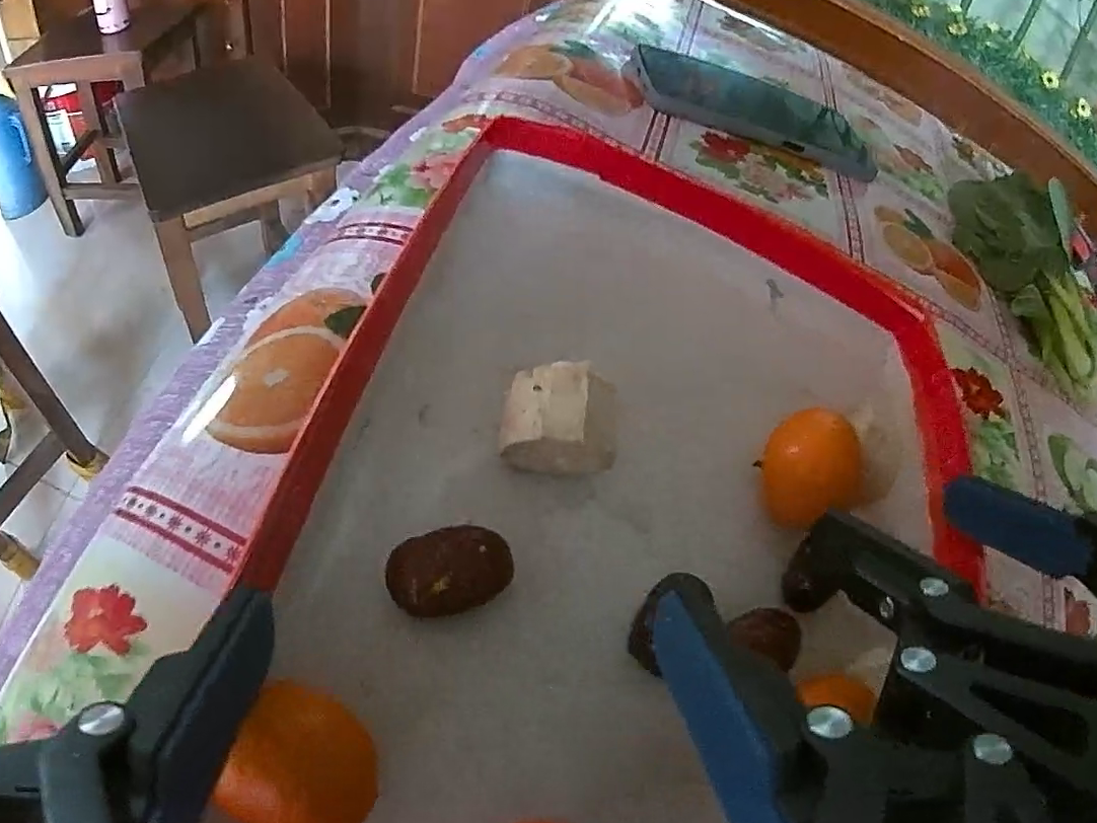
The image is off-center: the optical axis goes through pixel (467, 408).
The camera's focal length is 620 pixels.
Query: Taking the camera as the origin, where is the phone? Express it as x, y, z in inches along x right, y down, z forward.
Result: (5.1, -7.7, 12.0)
